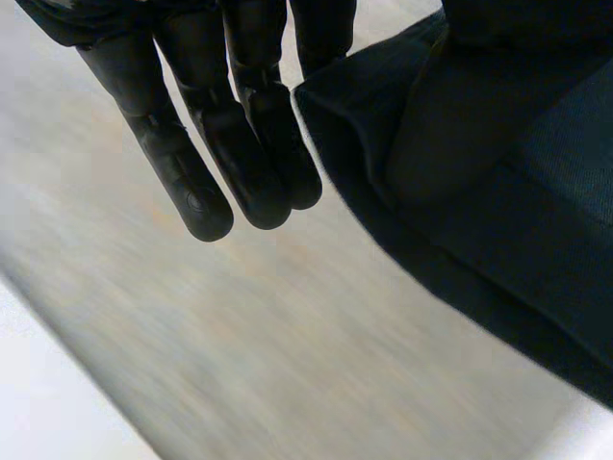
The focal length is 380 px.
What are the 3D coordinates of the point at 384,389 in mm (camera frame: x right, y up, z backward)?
(101, -207, -487)

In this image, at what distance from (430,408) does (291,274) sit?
250 mm

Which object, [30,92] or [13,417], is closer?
[13,417]

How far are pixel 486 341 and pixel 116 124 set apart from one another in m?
0.60

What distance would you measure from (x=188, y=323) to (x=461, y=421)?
381 mm

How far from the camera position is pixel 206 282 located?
0.52 m

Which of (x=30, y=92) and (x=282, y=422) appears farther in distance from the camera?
(x=30, y=92)

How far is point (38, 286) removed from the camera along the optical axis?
543mm

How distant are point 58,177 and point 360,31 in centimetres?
49.4

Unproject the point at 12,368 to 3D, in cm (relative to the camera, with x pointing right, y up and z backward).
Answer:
(-36.5, -17.2, -46.5)

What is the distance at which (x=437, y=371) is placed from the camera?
48.5 centimetres

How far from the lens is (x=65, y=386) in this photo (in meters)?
0.48

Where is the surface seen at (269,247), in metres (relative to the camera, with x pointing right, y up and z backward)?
(-0.050, -0.024, -0.518)

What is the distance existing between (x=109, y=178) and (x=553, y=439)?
682mm

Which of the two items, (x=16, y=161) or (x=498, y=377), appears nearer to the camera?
(x=498, y=377)

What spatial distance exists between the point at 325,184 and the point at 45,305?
0.44 metres

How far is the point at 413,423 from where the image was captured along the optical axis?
0.48 m

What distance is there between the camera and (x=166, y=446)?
19.70 inches

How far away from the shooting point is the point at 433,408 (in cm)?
48.1

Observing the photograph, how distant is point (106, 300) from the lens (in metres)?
0.53

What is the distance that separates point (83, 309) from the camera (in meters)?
0.53
